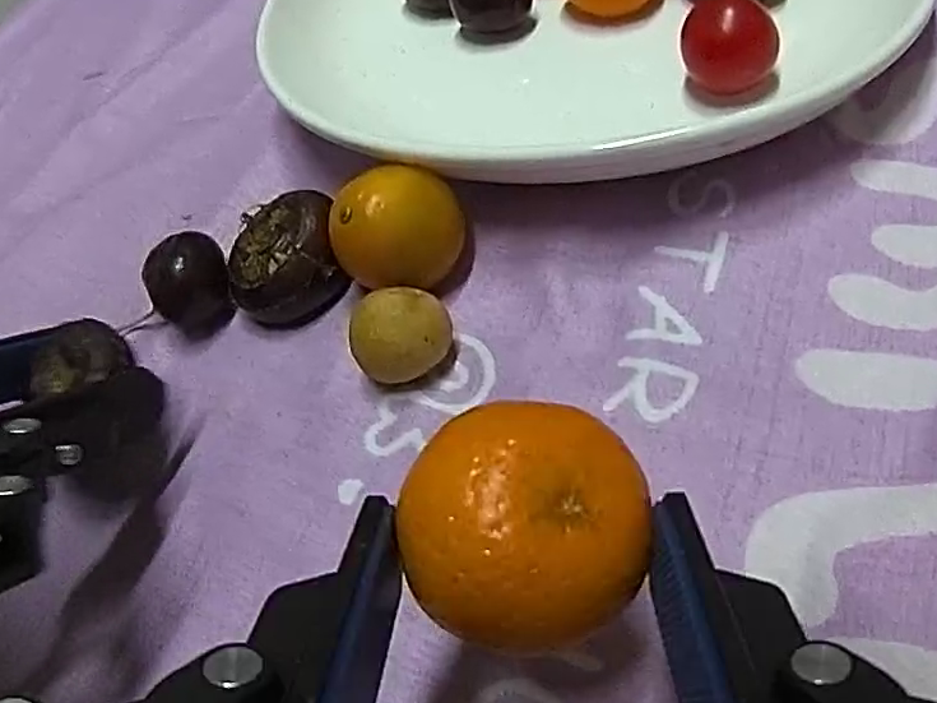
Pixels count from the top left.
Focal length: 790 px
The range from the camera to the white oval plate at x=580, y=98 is 25 cm.
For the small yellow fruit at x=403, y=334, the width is 3 cm.
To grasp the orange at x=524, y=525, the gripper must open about 4 cm.
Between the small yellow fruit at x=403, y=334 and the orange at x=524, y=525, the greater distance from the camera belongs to the small yellow fruit.
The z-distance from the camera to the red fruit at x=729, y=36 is 22 cm.
